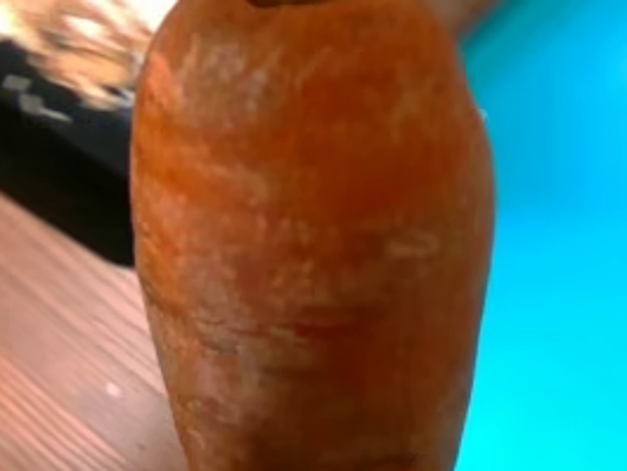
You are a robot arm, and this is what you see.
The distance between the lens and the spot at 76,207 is 27 cm.
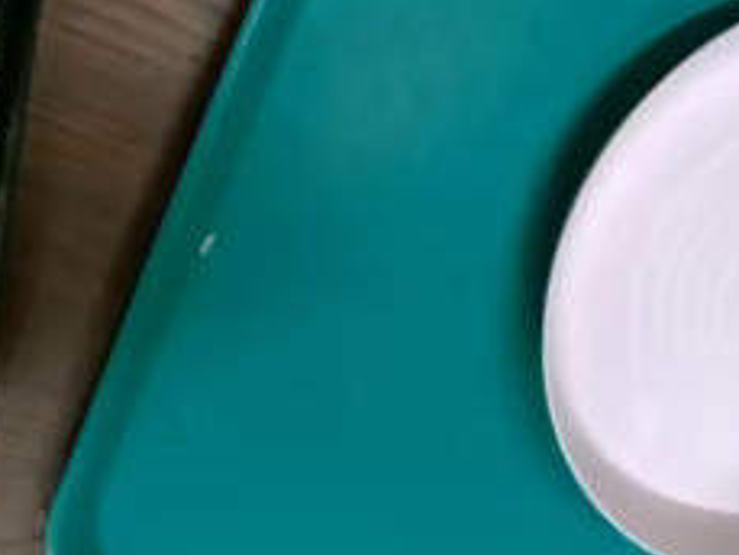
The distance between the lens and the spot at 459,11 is 30 cm.
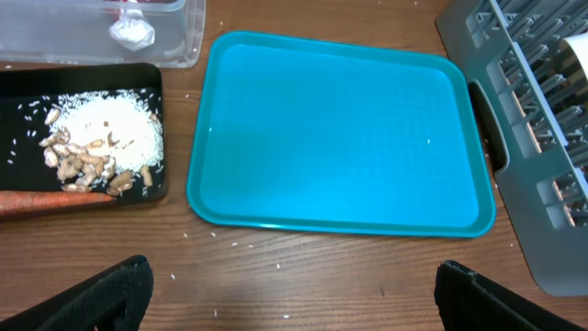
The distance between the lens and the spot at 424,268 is 38 cm.
